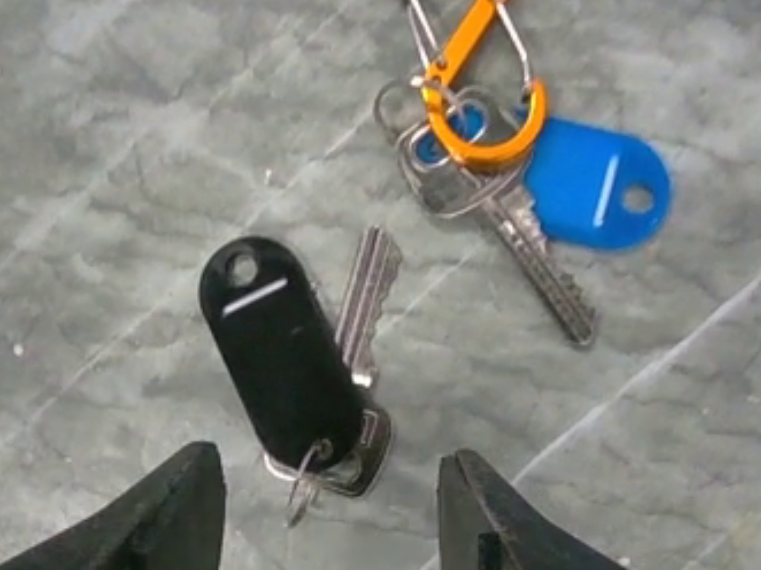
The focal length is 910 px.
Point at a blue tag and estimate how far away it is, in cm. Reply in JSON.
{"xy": [601, 189], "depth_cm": 17.2}
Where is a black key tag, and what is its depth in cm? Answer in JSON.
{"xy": [304, 403], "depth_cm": 17.8}
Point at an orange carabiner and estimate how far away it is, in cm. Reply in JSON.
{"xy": [447, 58], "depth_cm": 17.0}
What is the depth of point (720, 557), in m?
0.172
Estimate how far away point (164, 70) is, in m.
0.184
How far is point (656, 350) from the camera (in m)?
0.173
